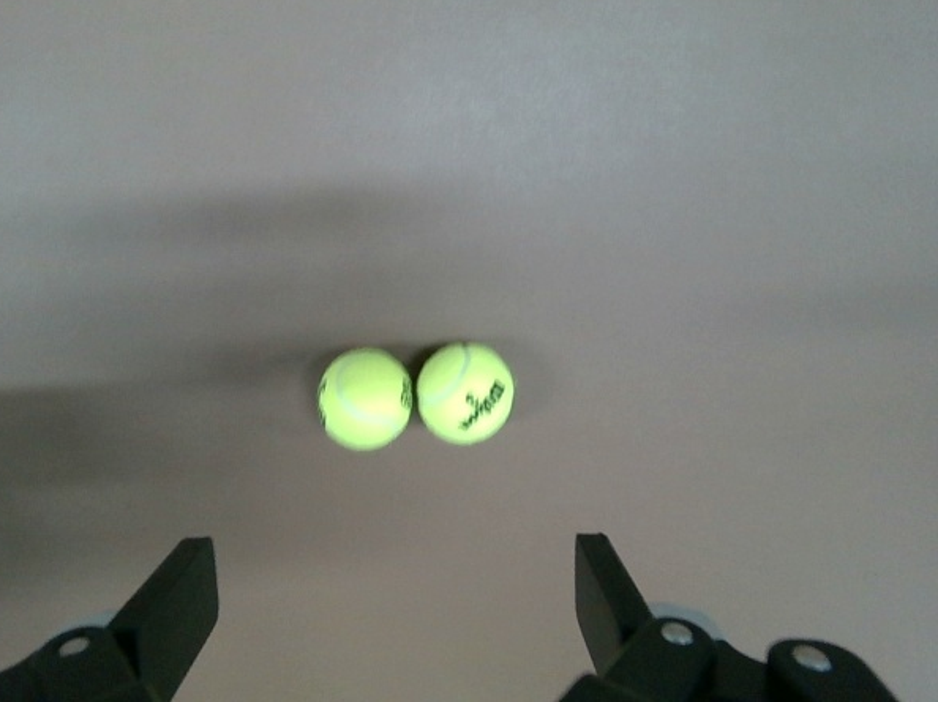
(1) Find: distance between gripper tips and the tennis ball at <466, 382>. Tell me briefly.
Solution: The tennis ball at <466, 382> is 24.6 cm away.
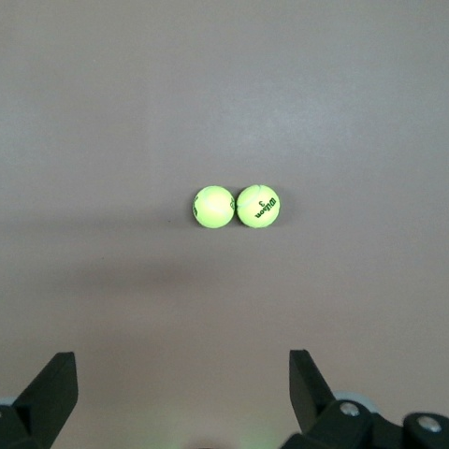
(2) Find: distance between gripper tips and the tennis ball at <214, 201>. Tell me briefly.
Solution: The tennis ball at <214, 201> is 40.7 cm away.
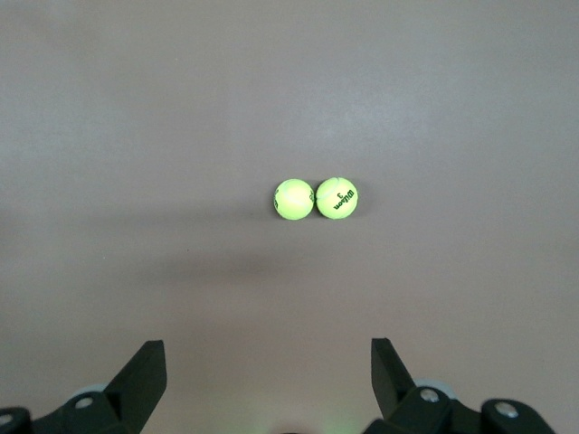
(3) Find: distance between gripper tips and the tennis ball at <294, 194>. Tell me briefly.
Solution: The tennis ball at <294, 194> is 40.6 cm away.
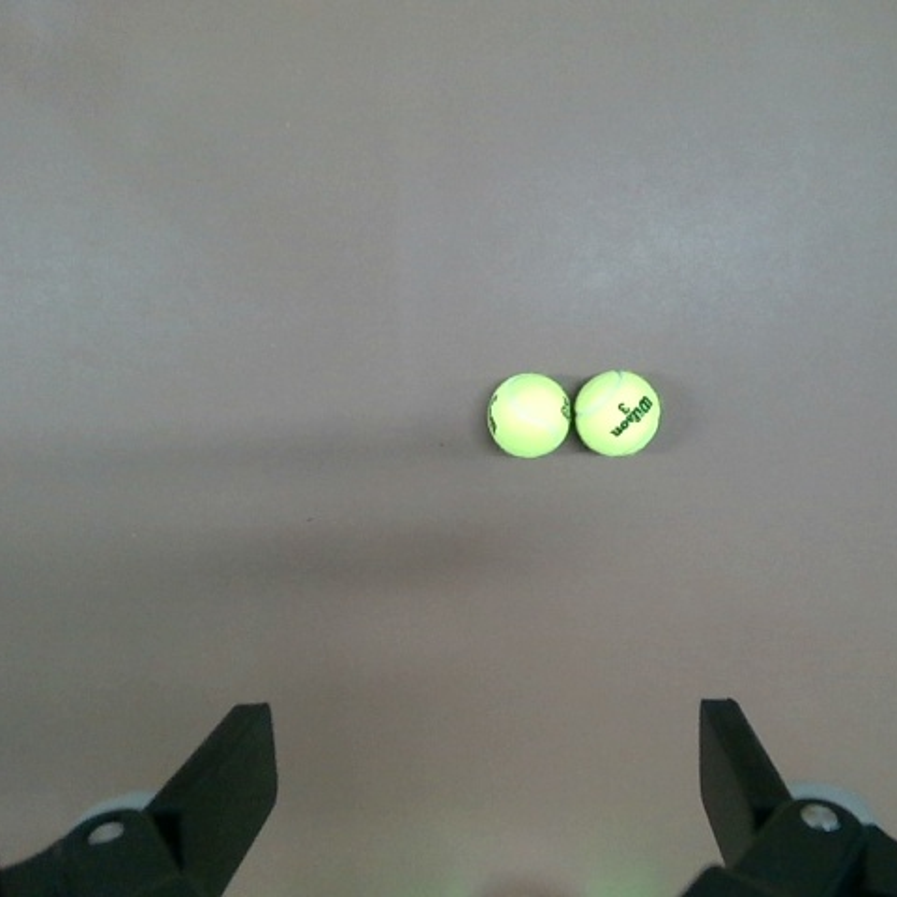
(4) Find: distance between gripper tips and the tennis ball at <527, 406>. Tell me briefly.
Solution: The tennis ball at <527, 406> is 40.8 cm away.
